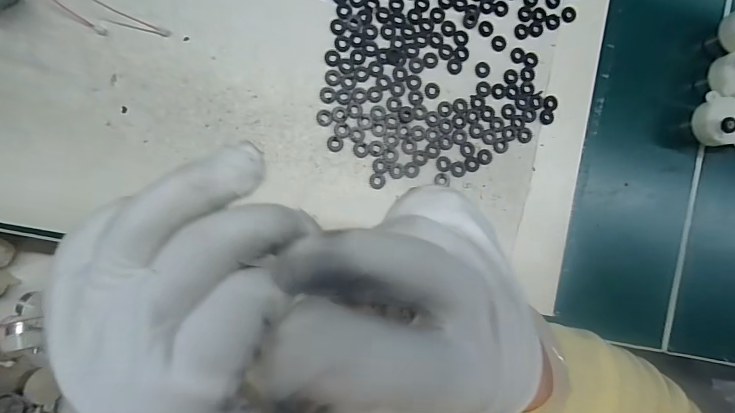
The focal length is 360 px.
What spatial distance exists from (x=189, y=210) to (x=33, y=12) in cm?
20.1

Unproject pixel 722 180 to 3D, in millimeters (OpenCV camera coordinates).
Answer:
(269, -20, 276)

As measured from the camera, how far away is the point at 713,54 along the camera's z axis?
26.9cm

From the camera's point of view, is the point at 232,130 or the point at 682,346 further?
the point at 682,346

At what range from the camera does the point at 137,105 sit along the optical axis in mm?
222

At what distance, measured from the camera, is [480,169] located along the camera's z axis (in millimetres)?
251

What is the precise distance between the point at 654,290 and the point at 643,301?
1.4 centimetres

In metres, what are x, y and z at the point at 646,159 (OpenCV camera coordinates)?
(0.209, -0.035, 0.273)

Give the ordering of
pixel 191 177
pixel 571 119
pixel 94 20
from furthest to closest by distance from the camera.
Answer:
pixel 571 119 > pixel 94 20 > pixel 191 177

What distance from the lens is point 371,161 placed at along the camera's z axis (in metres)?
0.241

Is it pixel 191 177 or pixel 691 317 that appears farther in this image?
pixel 691 317

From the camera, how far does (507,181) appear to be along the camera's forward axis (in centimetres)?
25.4

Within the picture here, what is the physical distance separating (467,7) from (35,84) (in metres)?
0.272

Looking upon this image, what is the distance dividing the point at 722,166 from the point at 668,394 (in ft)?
0.565

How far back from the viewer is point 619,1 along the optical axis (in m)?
0.266

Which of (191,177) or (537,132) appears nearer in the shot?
(191,177)

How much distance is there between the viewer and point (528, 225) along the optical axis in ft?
0.840

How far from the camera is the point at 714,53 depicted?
268 millimetres

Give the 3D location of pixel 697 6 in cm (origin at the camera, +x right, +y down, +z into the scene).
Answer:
(24.6, -15.0, 27.2)

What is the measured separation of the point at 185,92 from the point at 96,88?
0.050 meters

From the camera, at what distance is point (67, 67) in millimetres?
216

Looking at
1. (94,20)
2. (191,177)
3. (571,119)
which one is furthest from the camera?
(571,119)

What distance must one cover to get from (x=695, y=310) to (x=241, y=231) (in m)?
0.338
